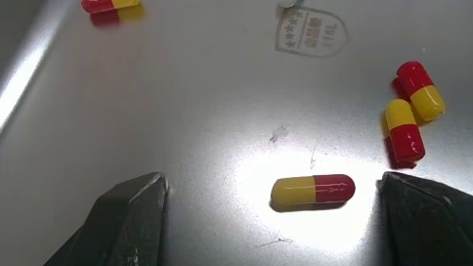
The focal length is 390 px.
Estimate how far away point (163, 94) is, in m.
0.121
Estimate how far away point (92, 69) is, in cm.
12.7
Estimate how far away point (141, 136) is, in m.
0.115
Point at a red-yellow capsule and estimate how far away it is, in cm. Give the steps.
Location: (318, 189)
Opposite edges: (271, 192), (354, 187)
Size in the image = √((354 − 271)² + (192 − 187)²) = 83 px
Physical size ≈ 2.2 cm
Depth = focal length × physical size / size in the image = 390 × 2.2 / 83 = 10.3 cm
